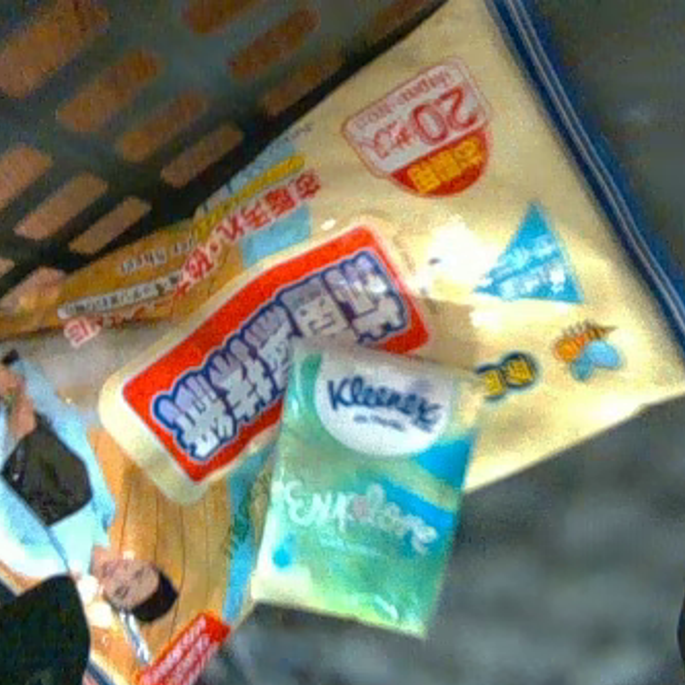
[request] fingertips to the white label at (383, 404), forward component along the gripper's pointing direction only, in cm?
[reply] 8.2
